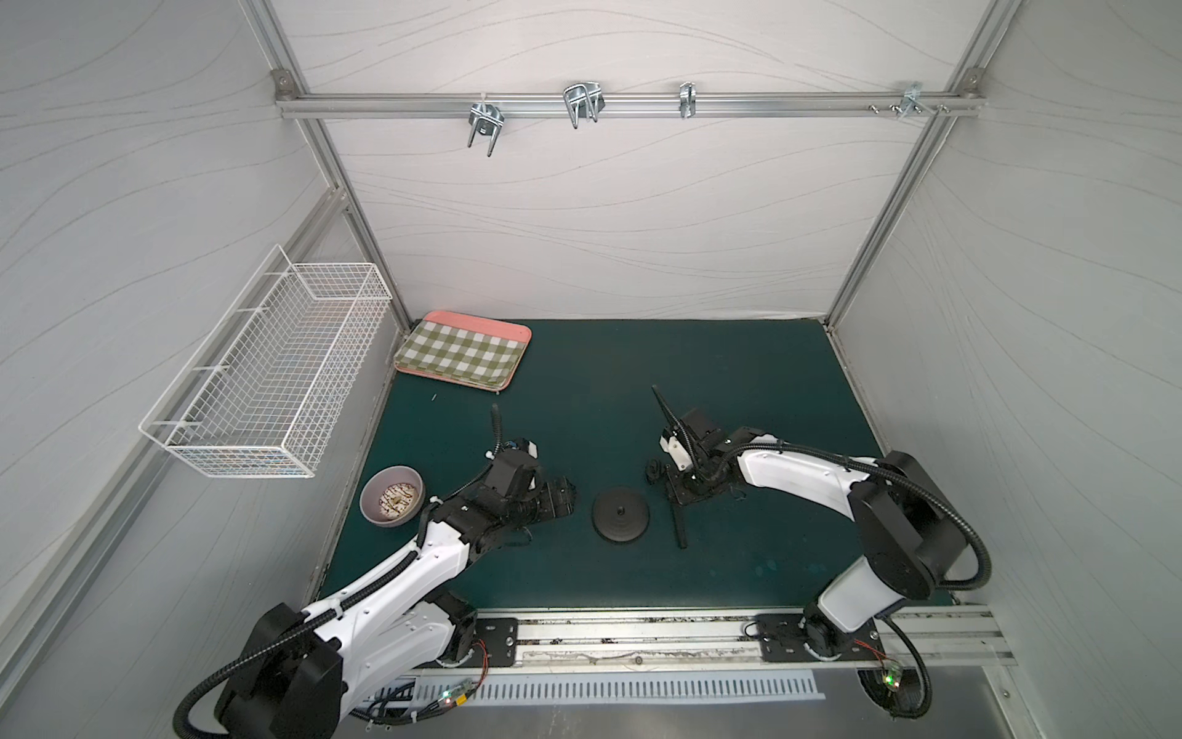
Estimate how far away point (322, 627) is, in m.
0.43
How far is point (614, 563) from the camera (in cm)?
85.6
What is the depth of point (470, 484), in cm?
66.2
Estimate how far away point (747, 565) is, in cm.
83.8
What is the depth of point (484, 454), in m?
0.66
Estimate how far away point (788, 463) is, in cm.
58.0
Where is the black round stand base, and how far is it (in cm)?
(617, 515), 88.2 cm
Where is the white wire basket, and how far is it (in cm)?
(267, 387), 70.2 cm
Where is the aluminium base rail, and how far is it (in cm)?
(542, 646), 76.5 cm
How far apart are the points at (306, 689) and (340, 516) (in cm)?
62.7
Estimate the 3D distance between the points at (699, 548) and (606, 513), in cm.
18.9
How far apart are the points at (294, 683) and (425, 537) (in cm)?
17.6
